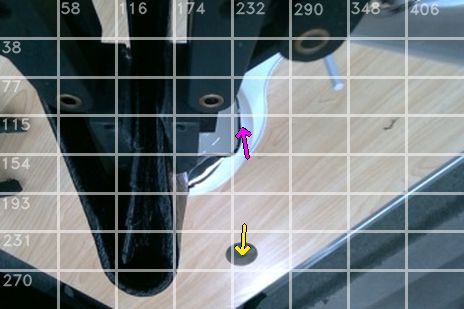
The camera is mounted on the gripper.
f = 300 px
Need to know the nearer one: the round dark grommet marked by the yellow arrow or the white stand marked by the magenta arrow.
the white stand
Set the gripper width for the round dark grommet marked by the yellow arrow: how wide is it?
49 millimetres
